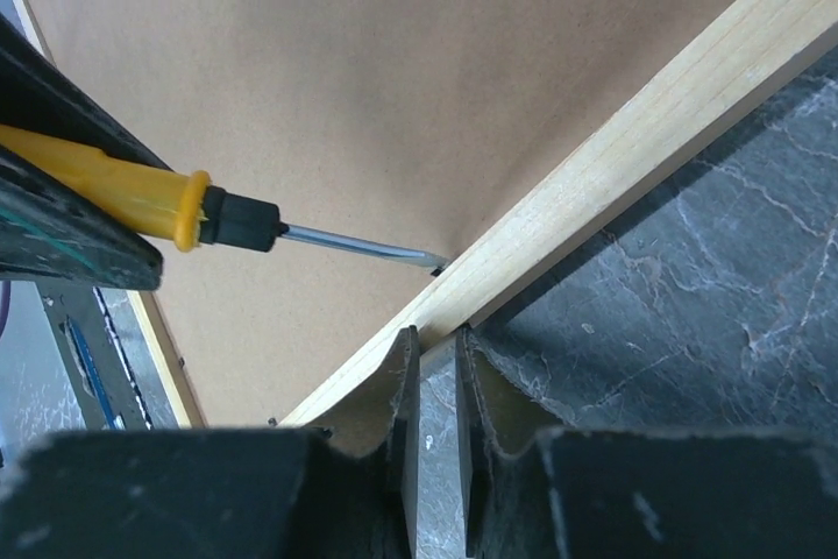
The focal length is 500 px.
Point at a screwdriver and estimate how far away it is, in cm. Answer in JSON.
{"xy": [172, 206], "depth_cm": 10.9}
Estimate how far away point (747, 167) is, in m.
0.106
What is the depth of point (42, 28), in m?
0.346
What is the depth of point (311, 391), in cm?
20.3
